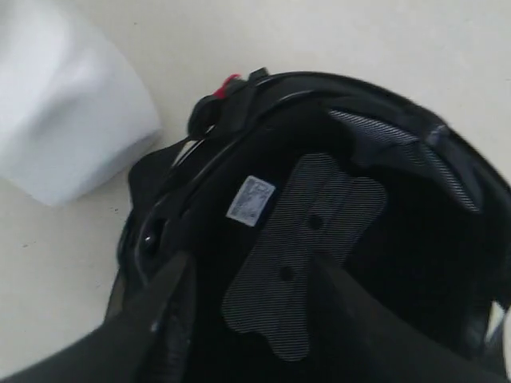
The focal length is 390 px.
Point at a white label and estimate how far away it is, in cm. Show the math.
Location: (251, 200)
Endpoints: (239, 221), (261, 180)
Size in the image = √((261 - 239)² + (221 - 180)²) = 47 px
Physical size ≈ 3.8 cm
Depth = focal length · physical size / size in the image = 390 · 3.8 / 47 = 31.5 cm
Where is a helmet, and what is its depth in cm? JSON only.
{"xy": [383, 207], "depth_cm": 30.4}
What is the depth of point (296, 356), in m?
0.31
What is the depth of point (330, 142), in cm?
28.5
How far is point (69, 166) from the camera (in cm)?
30.1
